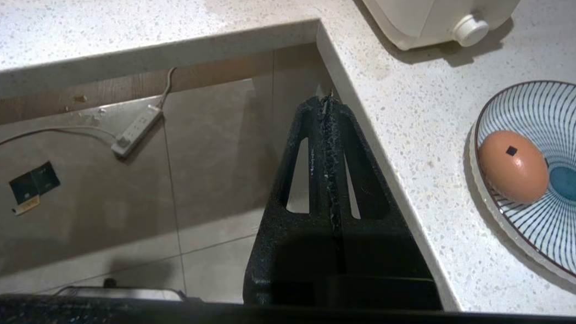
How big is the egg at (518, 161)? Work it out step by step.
True size ≈ 4.2 cm
Edge pixels: (492, 188), (534, 146)
Apparent size = √((534 - 492)² + (188 - 146)²) = 59 px
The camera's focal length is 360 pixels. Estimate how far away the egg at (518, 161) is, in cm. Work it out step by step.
Depth = focal length × true size / apparent size = 360 × 4.2 / 59 = 25.6 cm
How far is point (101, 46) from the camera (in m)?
0.349
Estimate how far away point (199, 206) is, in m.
1.099
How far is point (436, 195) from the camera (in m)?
0.286
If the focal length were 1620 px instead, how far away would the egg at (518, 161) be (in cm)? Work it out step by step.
Depth = focal length × true size / apparent size = 1620 × 4.2 / 59 = 115.3 cm
